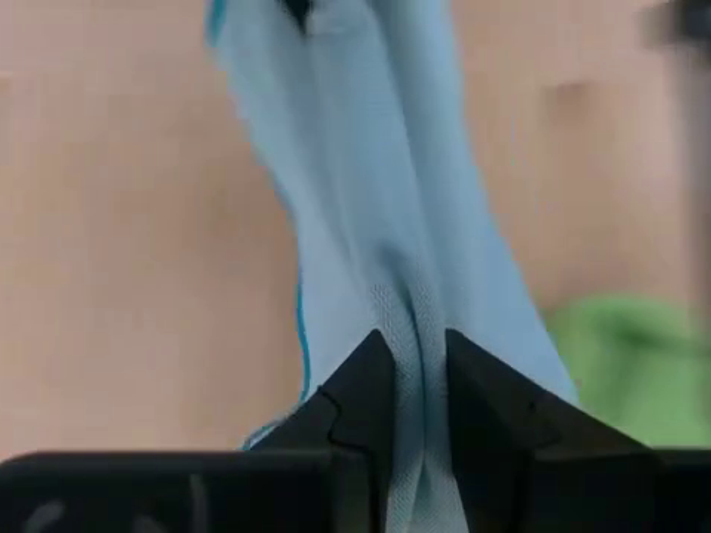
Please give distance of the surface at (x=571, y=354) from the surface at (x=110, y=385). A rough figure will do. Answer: 20 cm
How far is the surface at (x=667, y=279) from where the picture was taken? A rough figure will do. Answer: Roughly 25 cm.
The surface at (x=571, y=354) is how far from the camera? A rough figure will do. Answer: Close to 20 cm.
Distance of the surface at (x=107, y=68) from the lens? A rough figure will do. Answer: Depth: 23 cm.
